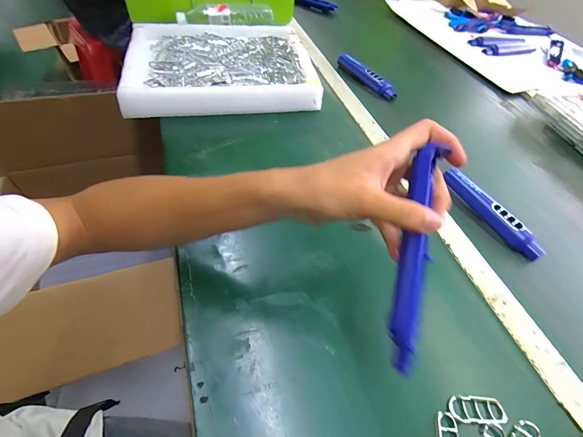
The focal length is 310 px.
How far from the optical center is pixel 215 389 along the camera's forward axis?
29.1 cm

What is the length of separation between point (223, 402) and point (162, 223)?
17.4 cm

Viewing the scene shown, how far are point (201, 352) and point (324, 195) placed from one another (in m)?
0.207

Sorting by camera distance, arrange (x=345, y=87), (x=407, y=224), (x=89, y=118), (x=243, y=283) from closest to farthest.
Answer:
(x=407, y=224) < (x=243, y=283) < (x=345, y=87) < (x=89, y=118)

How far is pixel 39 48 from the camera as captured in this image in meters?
1.916

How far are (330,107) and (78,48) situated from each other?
60.58 inches

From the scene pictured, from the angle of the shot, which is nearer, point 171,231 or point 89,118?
point 171,231

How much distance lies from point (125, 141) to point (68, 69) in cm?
127.2

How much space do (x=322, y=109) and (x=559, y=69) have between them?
0.706 meters

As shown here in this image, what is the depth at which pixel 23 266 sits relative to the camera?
0.241 meters

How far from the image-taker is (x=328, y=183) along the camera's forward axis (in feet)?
0.760

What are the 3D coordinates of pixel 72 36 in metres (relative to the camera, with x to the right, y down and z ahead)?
(-1.003, -0.837, 1.425)

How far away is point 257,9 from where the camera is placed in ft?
2.484

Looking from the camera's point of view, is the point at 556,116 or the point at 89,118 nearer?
the point at 556,116

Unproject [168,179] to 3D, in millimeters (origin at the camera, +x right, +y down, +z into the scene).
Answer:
(-118, -37, 297)

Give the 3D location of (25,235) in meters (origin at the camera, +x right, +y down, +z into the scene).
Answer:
(-0.204, 0.013, 0.239)

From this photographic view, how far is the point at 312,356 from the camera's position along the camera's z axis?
0.318 m

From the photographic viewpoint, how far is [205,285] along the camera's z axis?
1.173ft

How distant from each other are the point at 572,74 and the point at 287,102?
2.508ft

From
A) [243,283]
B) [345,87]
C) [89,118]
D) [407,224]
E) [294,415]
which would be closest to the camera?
[407,224]

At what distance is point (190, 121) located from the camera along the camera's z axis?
0.565 metres

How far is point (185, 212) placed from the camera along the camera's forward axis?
0.278 m

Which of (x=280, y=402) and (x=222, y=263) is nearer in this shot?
(x=280, y=402)
